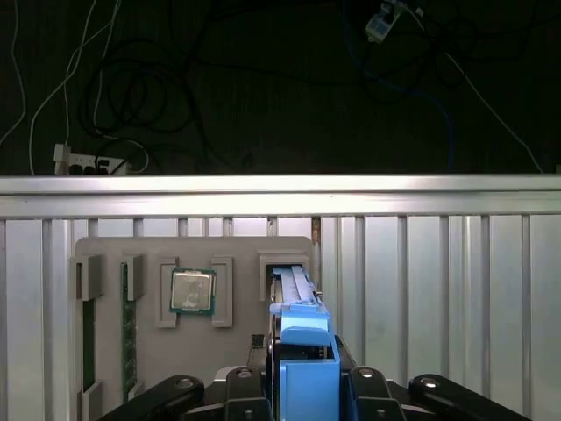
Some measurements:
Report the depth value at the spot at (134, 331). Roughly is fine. 30 cm
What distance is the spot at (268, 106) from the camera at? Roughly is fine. 113 cm
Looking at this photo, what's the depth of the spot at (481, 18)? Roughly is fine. 116 cm
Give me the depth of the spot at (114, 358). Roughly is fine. 30 cm
